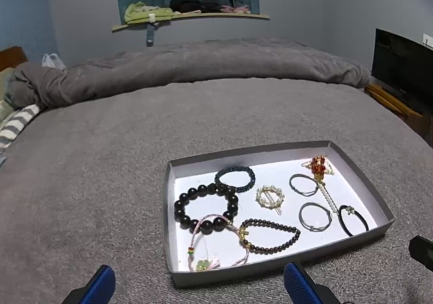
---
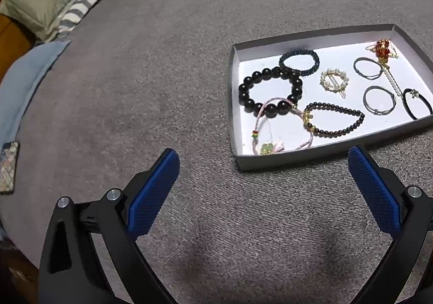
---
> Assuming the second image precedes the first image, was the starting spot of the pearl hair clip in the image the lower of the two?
no
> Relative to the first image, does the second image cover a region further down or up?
down
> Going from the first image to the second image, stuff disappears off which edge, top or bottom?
top
